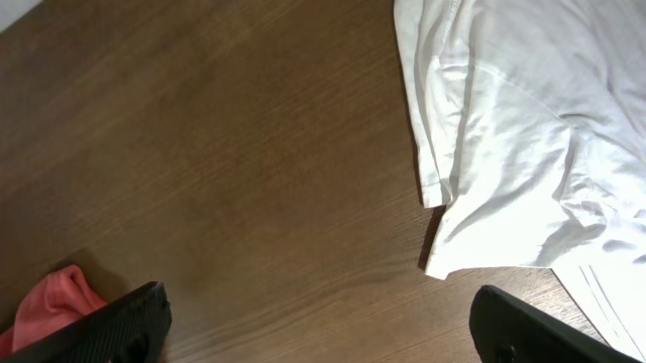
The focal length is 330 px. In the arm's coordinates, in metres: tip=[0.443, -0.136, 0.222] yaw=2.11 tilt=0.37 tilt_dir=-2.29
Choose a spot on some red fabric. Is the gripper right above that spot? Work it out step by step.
Red fabric: pixel (62, 300)
Where the gripper would land: (348, 197)
Gap right in the image ≈ -0.325 m
Gap up in the image ≈ -0.127 m
Image right, in the arm's axes = (cos(yaw), sin(yaw)) = (cos(2.11), sin(2.11)) = (-0.513, 0.858)
Image up, in the arm's axes = (-sin(yaw), cos(yaw)) = (-0.858, -0.513)
Move = gap right × image right + gap up × image up = -0.325 × (-0.513, 0.858) + (-0.127) × (-0.858, -0.513) = (0.276, -0.214) m
New position = tip + move = (0.443, -0.136) + (0.276, -0.214) = (0.719, -0.350) m
Distance to move = √(0.276² + (-0.214)²) = 0.349 m
Lined up (within 0.02 m)? 0.349 ≥ 0.02, so no
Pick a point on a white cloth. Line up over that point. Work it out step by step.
White cloth: pixel (526, 69)
Where the gripper would land: (348, 197)
Gap right in the image ≈ 0.153 m
Gap up in the image ≈ 0.118 m
Image right, in the arm's axes = (cos(yaw), sin(yaw)) = (cos(2.11), sin(2.11)) = (-0.513, 0.858)
Image up, in the arm's axes = (-sin(yaw), cos(yaw)) = (-0.858, -0.513)
Move = gap right × image right + gap up × image up = 0.153 × (-0.513, 0.858) + 0.118 × (-0.858, -0.513) = (-0.180, 0.071) m
New position = tip + move = (0.443, -0.136) + (-0.180, 0.071) = (0.263, -0.065) m
Distance to move = √((-0.180)² + 0.071²) = 0.193 m
Already lined up (within 0.02 m)? 0.193 ≥ 0.02, so no
